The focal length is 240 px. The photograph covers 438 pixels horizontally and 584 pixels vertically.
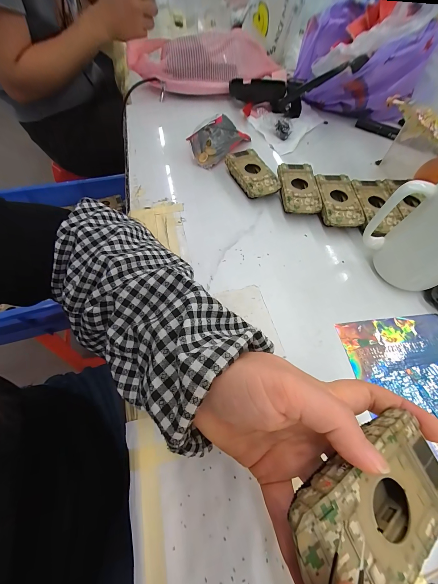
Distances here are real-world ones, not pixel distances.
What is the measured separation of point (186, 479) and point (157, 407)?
0.332 ft

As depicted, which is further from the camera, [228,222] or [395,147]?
[395,147]

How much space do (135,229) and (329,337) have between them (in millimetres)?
238

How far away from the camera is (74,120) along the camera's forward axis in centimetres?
64.1

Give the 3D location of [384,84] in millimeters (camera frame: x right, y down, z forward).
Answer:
(300, -377, 428)

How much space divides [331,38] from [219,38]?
204 mm

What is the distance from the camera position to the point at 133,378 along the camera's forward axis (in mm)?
176

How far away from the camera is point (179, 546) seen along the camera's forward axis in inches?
6.71

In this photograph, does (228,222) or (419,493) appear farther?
(228,222)

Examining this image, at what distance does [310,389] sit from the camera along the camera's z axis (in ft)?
0.386

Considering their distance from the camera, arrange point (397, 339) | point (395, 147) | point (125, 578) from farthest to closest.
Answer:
point (395, 147) → point (125, 578) → point (397, 339)

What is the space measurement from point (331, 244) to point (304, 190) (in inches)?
3.39

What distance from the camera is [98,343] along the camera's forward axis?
21.4cm

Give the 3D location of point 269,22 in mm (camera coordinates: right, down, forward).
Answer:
(113, -596, 521)

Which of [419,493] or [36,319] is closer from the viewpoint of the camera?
[419,493]

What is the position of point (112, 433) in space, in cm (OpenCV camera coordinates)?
(-16.8, 22.4, 37.3)

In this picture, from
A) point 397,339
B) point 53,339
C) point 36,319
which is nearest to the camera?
point 397,339

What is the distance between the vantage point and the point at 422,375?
0.768 ft

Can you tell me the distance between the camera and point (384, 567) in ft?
0.332

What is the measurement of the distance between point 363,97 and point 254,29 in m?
0.293

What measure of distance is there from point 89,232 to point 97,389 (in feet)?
0.921

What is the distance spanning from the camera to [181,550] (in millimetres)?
170

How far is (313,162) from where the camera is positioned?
16.93 inches
